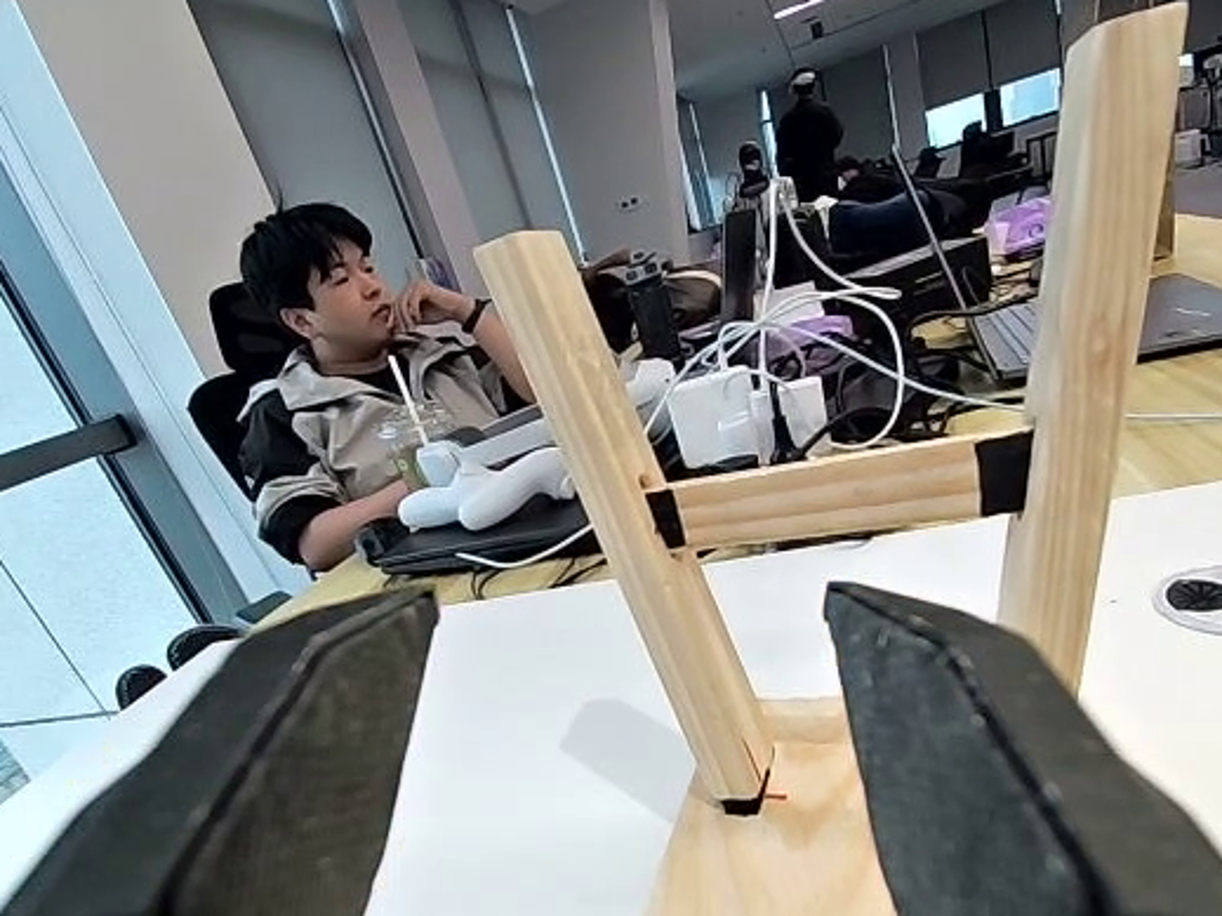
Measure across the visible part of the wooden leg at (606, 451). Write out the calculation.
True span ≈ 20.6 cm
Endpoints: (514, 236), (755, 796)
Apparent span = √((755 − 514)² + (796 − 236)²) = 610 px
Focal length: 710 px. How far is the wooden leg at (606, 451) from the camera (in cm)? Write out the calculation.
Distance from the camera = focal length × true span ÷ apparent span = 710 × 20.6 ÷ 610 = 24.0 cm
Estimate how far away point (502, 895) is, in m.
0.284
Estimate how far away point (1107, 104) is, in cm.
15.9
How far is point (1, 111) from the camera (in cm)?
131.3
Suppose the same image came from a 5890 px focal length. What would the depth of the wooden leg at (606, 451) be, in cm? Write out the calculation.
Distance from the camera = focal length × true span ÷ apparent span = 5890 × 20.6 ÷ 610 = 198.9 cm
